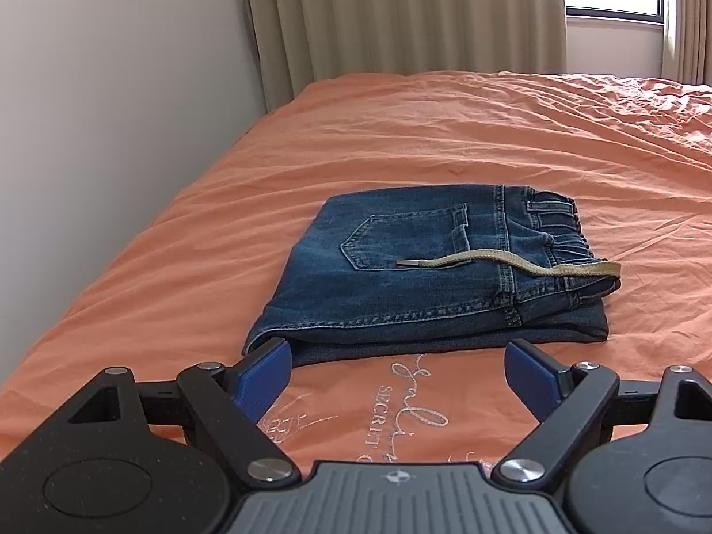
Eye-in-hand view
Point to the orange bed, then give the depth in centimeters. Not visible? Then just say "skip".
Answer: x=655, y=180, 60.0 centimeters
With the gripper opened to 20 centimeters, will the jeans near x=430, y=273 fit between the fingers? Return a boolean. Not visible? Then just say "skip".
Answer: False
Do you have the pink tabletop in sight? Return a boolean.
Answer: False
Where in the image do you see a beige drawstring, and how far from the camera (in centimeters)? Not visible? Then just say "skip".
Answer: x=511, y=261, 38.2 centimeters
